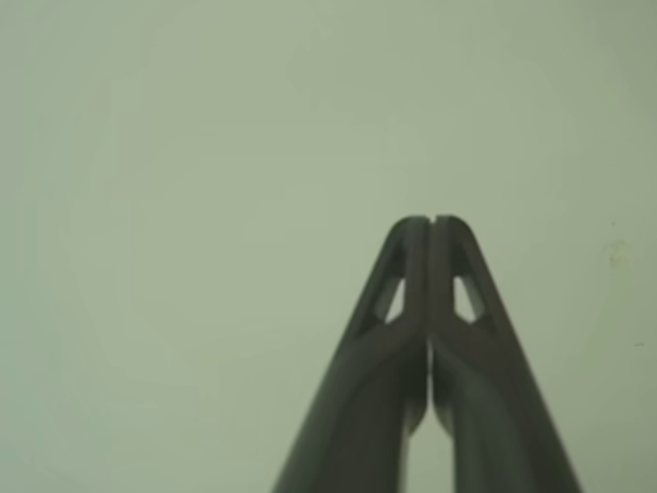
Tell me which of the spot at pixel x=11, y=481 and the spot at pixel x=135, y=107 sits nearer to the lens. Answer in a sentence. Answer: Looking at the spot at pixel x=11, y=481 and the spot at pixel x=135, y=107, the camera sits closer to the spot at pixel x=135, y=107.
Not the pixel distance, the real one: how far is the spot at pixel x=11, y=481 from the spot at pixel x=23, y=238? I need it in inches. Answer in a sentence. Answer: Between the spot at pixel x=11, y=481 and the spot at pixel x=23, y=238, the distance is 12.3 inches.
How much greater is the camera distance to the spot at pixel x=621, y=490 than to the spot at pixel x=110, y=15? I need it in inches. Answer in a sentence. Answer: The depth gap between the spot at pixel x=110, y=15 and the farther spot at pixel x=621, y=490 is 11.3 inches.
